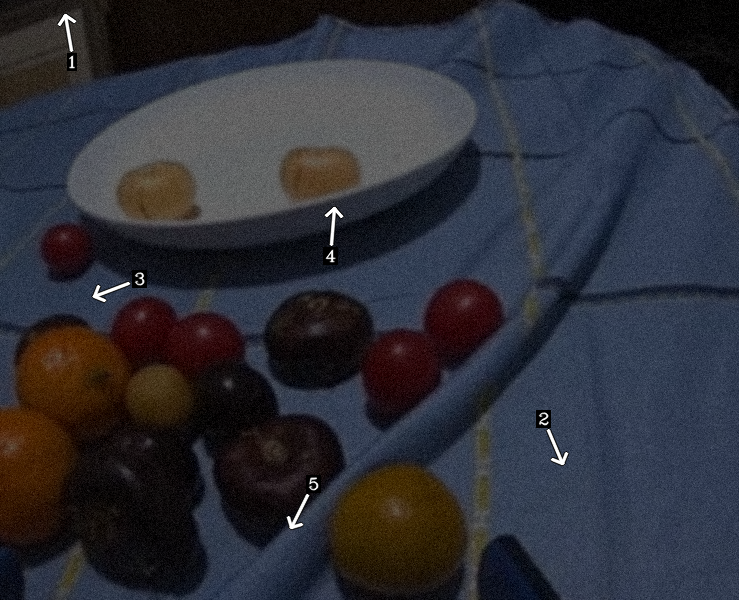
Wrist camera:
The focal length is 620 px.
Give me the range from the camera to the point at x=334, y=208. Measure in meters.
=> 0.281 m.
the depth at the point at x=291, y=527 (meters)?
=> 0.164 m.
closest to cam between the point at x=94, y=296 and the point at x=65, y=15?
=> The point at x=94, y=296.
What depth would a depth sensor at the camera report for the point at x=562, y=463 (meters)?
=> 0.197 m.
